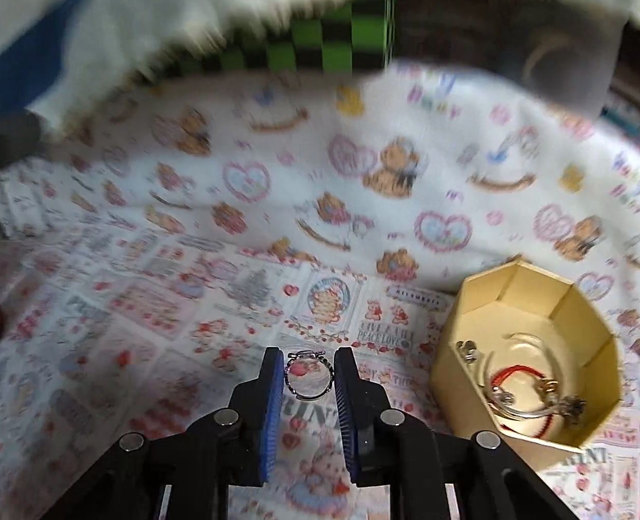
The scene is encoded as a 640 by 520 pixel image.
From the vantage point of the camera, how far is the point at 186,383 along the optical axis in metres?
0.161

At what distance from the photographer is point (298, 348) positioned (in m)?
0.184

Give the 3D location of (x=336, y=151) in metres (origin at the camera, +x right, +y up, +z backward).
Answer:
(0.010, 0.062, -0.173)

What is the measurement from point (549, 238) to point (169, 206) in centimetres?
28.7

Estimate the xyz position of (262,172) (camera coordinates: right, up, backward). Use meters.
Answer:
(-0.037, 0.057, -0.198)

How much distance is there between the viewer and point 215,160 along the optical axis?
20.0 centimetres

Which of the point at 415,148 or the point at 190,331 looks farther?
the point at 190,331

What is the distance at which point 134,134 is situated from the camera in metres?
0.200

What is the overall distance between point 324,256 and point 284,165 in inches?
3.01

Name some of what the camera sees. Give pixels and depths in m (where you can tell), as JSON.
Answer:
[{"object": "open octagonal box", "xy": [560, 319], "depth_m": 0.179}, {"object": "decorated ring", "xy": [307, 377]}, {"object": "printed cloth", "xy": [165, 309], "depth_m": 0.198}]

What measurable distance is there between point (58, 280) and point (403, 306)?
298 mm

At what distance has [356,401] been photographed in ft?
0.282

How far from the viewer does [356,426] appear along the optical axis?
76 mm

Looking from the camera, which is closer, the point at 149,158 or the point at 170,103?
the point at 170,103

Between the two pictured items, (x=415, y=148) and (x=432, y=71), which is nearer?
(x=432, y=71)

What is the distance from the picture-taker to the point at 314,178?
0.630ft

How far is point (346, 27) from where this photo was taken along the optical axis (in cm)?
10.7

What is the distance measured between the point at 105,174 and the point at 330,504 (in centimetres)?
31.0
